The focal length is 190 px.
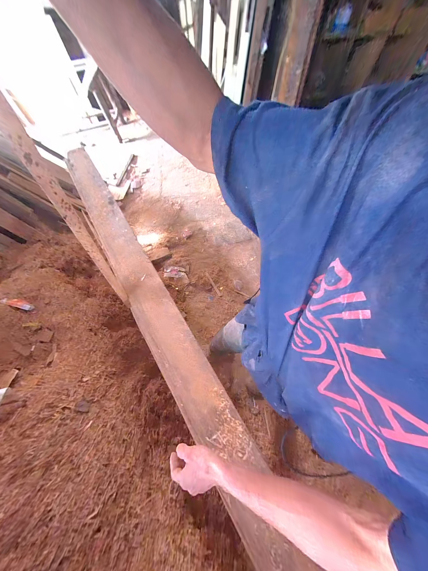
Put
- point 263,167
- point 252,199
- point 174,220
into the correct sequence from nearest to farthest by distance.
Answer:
point 263,167
point 252,199
point 174,220

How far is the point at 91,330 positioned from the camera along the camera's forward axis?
3.005ft

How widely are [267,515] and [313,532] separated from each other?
0.066 meters

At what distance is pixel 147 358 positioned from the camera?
103.5cm

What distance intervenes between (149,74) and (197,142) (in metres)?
0.077

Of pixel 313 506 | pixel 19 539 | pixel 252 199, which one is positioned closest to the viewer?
pixel 252 199

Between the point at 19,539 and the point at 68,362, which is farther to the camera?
the point at 68,362

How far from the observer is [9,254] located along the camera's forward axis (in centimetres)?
111.3

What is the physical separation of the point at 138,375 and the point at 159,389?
0.414ft

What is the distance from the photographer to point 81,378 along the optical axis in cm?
76.4

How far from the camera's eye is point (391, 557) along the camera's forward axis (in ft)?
0.701

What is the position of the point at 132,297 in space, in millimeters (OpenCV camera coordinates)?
(-291, 44, 682)

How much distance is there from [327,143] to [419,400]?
0.804ft

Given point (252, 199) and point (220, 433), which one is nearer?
point (252, 199)

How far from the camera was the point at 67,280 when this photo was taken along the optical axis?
109.6 cm

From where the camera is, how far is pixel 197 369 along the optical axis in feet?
1.902

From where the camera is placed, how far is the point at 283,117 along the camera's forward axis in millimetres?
203

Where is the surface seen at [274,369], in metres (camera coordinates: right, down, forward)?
(0.137, 0.187, 0.429)

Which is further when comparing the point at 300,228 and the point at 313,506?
the point at 313,506

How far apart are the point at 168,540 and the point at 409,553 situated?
2.436ft

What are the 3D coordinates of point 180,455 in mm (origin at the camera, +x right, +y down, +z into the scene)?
(-70, 359, 404)

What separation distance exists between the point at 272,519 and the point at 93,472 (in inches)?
24.27

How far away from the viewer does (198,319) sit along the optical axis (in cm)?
139.9
